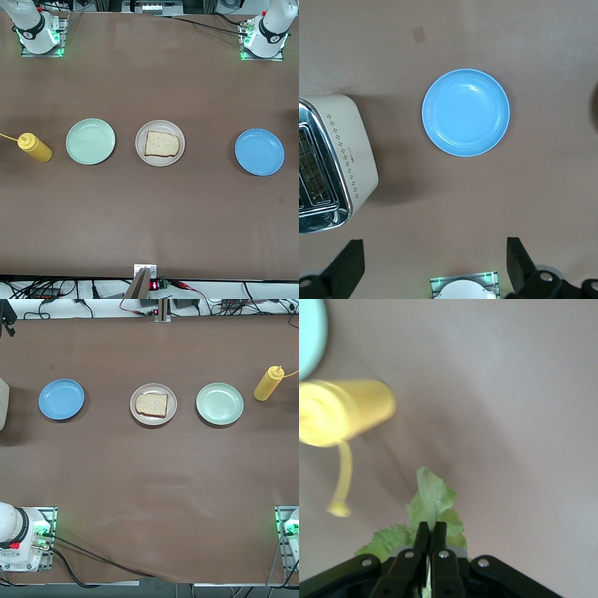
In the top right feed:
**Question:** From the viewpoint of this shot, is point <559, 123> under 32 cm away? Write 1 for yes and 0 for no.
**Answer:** 0

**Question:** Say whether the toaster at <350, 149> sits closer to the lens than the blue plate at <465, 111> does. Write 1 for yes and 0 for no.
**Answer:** 1

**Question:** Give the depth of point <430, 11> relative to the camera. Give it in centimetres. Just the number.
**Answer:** 51.6

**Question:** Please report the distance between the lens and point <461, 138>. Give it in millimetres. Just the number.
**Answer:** 574

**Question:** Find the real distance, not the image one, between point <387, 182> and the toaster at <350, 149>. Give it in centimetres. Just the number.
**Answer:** 16.8

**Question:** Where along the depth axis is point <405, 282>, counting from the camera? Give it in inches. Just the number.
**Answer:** 27.4

